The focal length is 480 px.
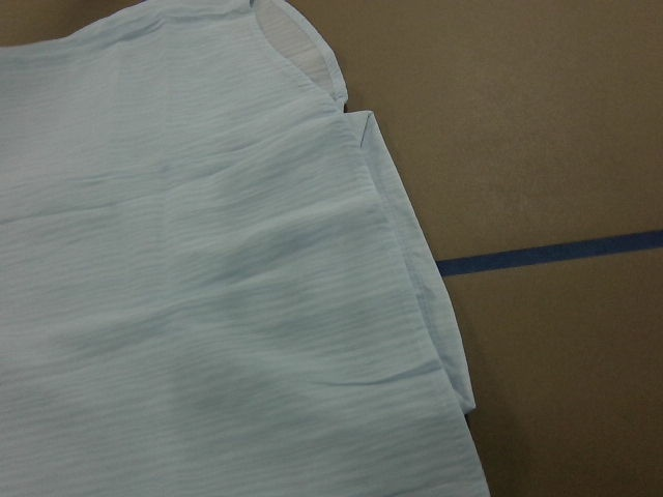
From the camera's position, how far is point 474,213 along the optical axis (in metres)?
0.283

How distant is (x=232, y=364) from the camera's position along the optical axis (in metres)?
0.275

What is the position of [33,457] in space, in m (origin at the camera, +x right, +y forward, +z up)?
(-0.178, 0.283, -0.125)

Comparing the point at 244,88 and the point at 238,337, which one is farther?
the point at 244,88

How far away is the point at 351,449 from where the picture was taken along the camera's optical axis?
9.68 inches

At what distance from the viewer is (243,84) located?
0.366m

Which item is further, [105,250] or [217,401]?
[105,250]

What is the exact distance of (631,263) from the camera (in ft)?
0.828

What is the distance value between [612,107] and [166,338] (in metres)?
0.306

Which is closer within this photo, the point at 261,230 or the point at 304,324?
the point at 304,324

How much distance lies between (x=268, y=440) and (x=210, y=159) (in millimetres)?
194

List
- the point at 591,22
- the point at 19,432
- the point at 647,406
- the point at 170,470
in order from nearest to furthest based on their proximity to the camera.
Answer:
the point at 647,406 → the point at 170,470 → the point at 19,432 → the point at 591,22

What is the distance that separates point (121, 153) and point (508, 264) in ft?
0.942

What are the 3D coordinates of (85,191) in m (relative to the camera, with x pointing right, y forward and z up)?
(-0.184, 0.356, 0.042)

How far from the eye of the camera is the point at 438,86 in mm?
325

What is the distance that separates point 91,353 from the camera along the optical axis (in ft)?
0.982

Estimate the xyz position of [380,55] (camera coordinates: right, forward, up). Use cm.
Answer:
(3.5, 34.7, 13.9)

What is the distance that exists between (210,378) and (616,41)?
32.9 cm

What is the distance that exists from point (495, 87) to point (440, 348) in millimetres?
177

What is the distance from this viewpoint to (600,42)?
31.0 centimetres

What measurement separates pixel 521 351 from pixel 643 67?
0.647 feet

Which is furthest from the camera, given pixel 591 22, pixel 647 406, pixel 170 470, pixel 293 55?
pixel 293 55

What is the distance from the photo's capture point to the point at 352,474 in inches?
9.50
